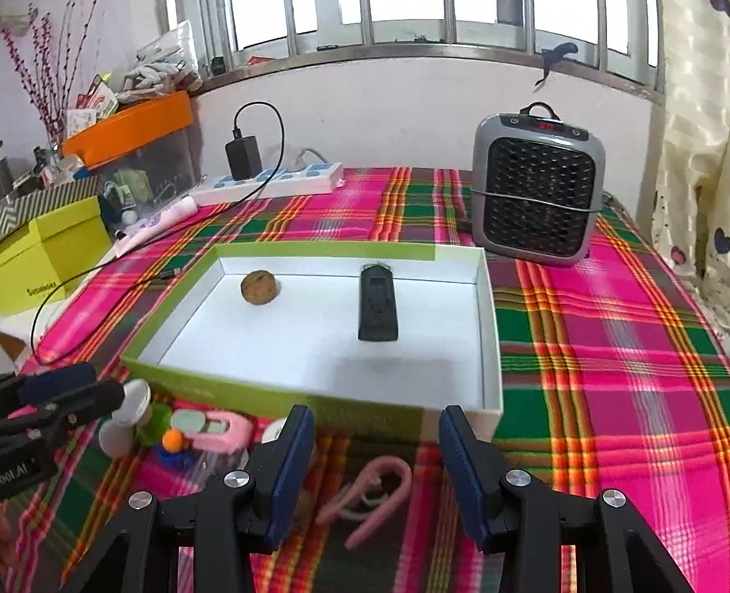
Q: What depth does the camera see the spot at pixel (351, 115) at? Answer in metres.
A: 0.540 metres.
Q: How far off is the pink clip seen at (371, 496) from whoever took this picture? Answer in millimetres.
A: 138 millimetres.
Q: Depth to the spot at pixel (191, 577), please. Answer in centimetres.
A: 10.6 centimetres.
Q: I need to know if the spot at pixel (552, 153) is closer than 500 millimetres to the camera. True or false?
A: True.
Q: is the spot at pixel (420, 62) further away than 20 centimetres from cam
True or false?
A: True.
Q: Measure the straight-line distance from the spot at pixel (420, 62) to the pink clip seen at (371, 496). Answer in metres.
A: 0.590 metres.
